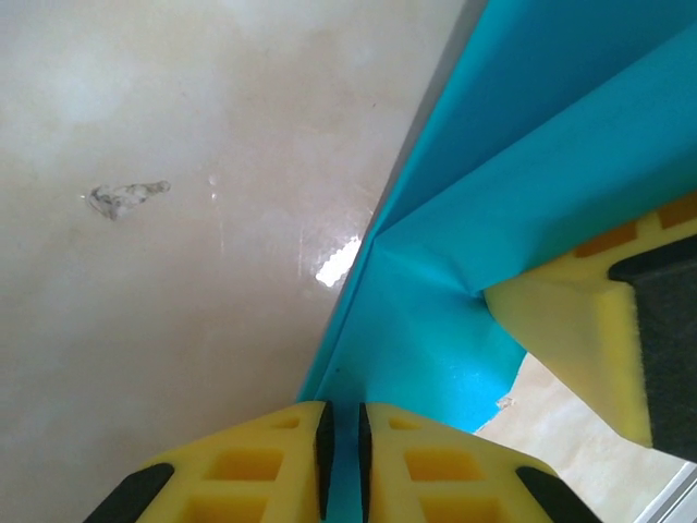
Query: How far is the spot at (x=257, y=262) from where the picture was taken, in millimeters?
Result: 79 millimeters.
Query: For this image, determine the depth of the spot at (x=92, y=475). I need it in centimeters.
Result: 7.8 centimeters.
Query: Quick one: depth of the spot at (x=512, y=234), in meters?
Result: 0.080 meters.
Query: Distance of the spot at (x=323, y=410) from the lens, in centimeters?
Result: 8.4 centimeters.
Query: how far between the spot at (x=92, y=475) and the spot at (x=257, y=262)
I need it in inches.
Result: 2.0 inches.
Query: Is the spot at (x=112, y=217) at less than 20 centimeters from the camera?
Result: Yep.
